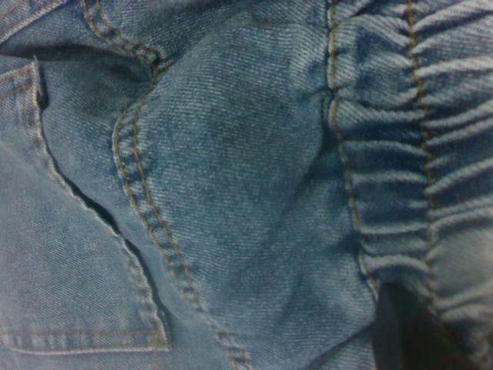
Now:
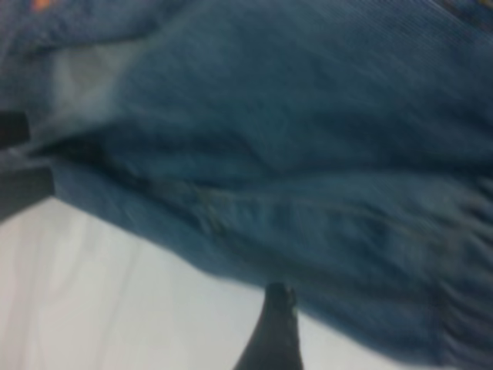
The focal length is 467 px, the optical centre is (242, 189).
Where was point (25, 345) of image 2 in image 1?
out of view
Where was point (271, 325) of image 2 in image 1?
on the gripper
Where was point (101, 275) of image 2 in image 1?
out of view
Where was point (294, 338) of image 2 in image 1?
on the gripper
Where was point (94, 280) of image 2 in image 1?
out of view
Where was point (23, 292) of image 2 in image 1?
out of view
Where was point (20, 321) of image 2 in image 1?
out of view
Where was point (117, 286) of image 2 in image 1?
out of view
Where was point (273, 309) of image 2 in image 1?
on the gripper
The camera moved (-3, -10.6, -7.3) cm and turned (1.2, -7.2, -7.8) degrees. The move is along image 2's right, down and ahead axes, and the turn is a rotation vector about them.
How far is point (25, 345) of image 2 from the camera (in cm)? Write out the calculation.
Same point in image 1: out of view, so can't triangulate
Depth ≈ 48.1 cm
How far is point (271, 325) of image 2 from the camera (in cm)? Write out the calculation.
Same point in image 1: it moves with the camera, so can't triangulate
Depth ≈ 10.0 cm
